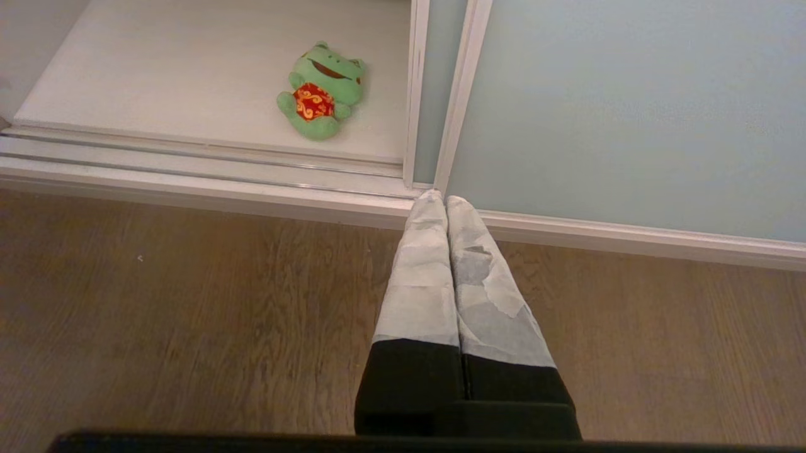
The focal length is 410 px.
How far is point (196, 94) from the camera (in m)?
0.773
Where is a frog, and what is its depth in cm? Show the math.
Position in the image: (325, 76)
Edge pixels: (300, 133), (341, 55)
Apparent span = √((341 − 300)² + (133 − 55)²) = 88 px
Actual span ≈ 16.1 cm
Distance = focal length × actual span / apparent span = 410 × 16.1 / 88 = 75.0 cm
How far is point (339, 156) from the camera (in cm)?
73.5
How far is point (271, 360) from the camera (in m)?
0.655
